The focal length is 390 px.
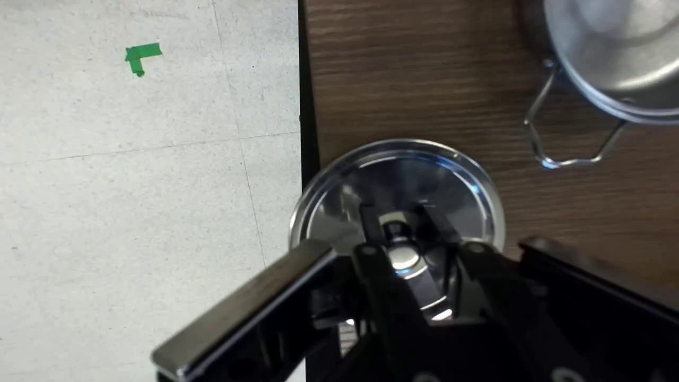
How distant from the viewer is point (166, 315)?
1.04 m

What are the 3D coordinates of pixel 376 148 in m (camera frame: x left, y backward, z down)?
(-0.016, -0.160, -0.018)

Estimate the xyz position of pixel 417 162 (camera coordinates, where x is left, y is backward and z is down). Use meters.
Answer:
(-0.032, -0.160, -0.012)

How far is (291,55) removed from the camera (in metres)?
0.82

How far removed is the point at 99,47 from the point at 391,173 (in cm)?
88.4

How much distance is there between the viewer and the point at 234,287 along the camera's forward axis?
39.69 inches

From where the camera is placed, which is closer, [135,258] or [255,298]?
[255,298]

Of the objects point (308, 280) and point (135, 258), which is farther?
point (135, 258)

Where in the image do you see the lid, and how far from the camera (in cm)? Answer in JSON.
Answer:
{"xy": [398, 172], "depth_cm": 16.2}

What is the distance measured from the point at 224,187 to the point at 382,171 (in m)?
0.81

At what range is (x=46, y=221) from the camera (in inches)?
37.38

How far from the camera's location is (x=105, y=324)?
3.474ft

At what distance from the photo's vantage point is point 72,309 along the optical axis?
40.97 inches

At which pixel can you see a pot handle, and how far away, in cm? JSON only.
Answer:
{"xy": [546, 158], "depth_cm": 16.4}

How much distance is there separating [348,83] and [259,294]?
91 mm

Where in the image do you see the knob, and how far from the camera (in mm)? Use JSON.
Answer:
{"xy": [404, 257], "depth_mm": 126}

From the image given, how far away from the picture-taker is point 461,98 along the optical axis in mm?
157

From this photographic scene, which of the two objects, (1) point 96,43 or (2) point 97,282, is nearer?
(1) point 96,43

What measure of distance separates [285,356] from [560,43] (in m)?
0.14

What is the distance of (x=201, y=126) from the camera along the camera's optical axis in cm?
86.7
